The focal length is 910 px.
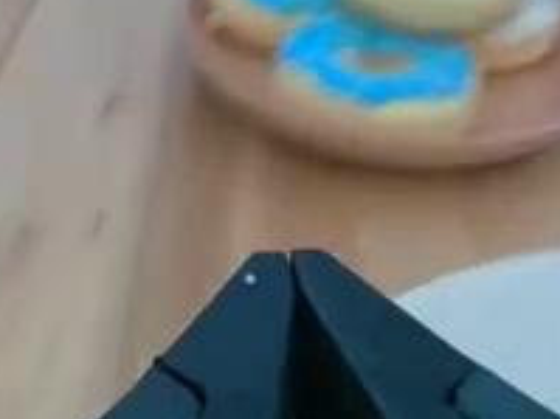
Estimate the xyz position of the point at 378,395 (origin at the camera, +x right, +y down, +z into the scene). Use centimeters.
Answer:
(0.7, 1.4, 7.2)

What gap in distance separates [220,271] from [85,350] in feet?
0.18

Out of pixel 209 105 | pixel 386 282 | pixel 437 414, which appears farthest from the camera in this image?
pixel 209 105

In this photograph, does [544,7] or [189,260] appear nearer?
[189,260]

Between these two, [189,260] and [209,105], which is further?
[209,105]

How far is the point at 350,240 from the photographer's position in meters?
0.33

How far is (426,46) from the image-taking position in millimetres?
366

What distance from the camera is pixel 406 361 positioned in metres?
0.08

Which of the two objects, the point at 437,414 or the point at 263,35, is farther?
the point at 263,35

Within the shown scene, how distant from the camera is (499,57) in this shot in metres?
0.39

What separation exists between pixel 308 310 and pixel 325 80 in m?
0.26

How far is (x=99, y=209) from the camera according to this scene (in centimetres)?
33.4

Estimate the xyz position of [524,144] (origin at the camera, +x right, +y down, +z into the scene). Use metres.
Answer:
(0.093, -0.025, 0.356)

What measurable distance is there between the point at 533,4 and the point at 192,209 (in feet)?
0.59

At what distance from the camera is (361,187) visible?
353 mm

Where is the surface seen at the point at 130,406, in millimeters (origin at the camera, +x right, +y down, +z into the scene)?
(-11, 15, 68)

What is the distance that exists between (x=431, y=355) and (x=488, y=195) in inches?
11.20

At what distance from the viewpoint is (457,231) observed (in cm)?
33.8

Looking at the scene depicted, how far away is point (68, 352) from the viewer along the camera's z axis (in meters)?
0.28

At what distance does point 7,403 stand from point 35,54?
0.642ft

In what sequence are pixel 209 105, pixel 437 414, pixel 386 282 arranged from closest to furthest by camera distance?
pixel 437 414
pixel 386 282
pixel 209 105

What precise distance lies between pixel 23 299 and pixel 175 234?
0.06m

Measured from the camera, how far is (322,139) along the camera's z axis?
344mm
